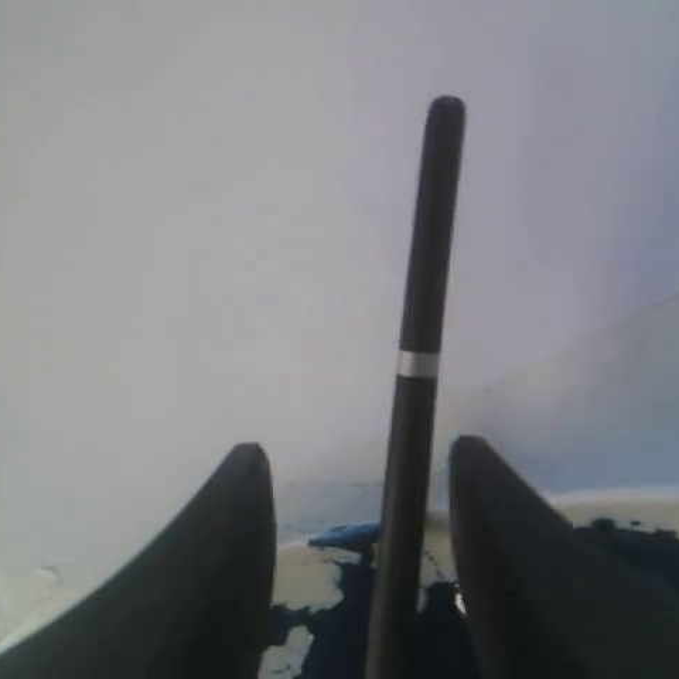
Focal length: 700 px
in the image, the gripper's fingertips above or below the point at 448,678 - Above.
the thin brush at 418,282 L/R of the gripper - Right.
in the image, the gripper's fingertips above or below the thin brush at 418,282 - Below.
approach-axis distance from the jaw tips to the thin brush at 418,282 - 2.1 in.
